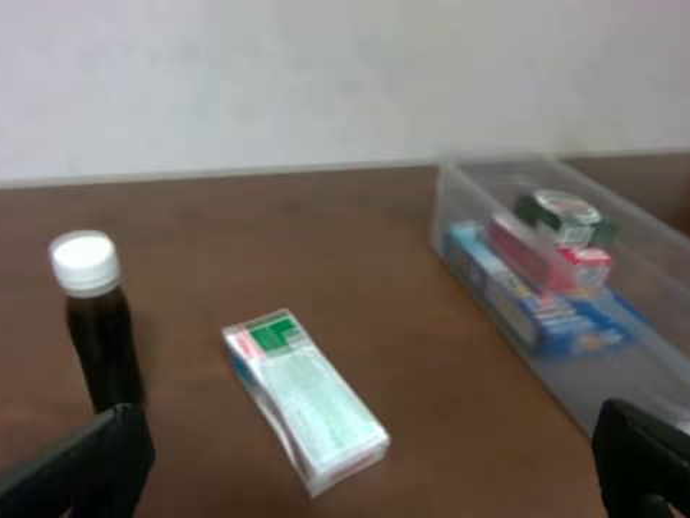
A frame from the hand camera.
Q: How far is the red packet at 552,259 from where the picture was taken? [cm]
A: The red packet at 552,259 lies at roughly 30.8 cm from the camera.
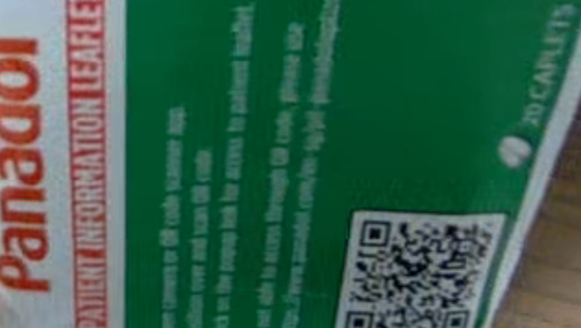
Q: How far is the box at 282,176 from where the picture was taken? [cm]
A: The box at 282,176 lies at roughly 6.5 cm from the camera.
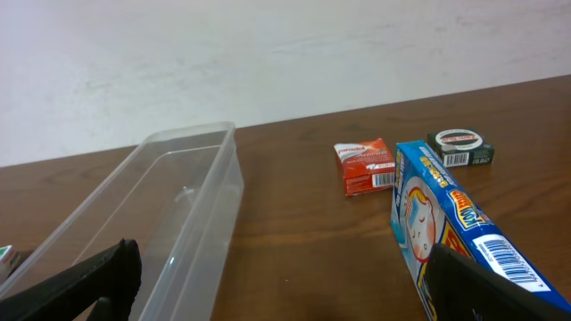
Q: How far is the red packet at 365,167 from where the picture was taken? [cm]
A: The red packet at 365,167 lies at roughly 36.1 cm from the camera.
